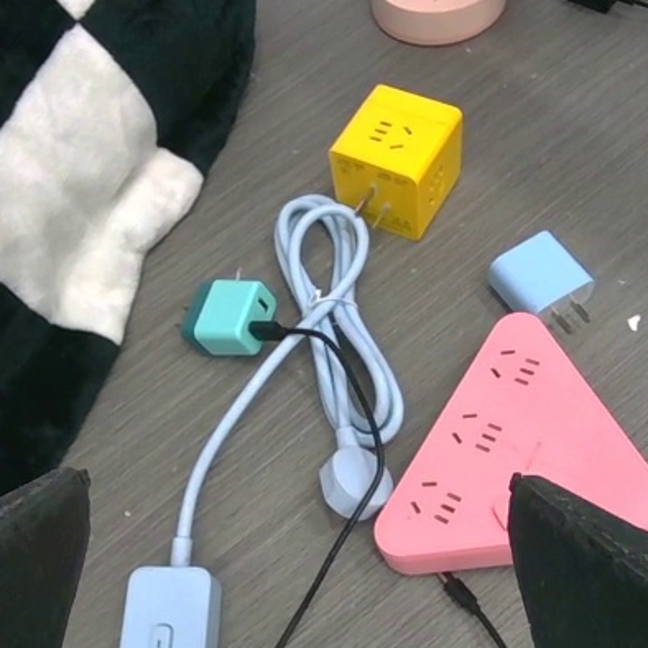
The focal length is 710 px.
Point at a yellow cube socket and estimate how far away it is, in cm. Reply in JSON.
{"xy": [393, 155], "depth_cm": 40.5}
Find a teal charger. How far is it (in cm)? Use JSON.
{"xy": [234, 303], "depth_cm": 41.2}
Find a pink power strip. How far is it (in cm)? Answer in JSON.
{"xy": [525, 420], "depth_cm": 35.1}
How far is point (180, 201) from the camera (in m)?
0.475
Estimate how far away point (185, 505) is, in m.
0.383
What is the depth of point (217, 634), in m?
0.358
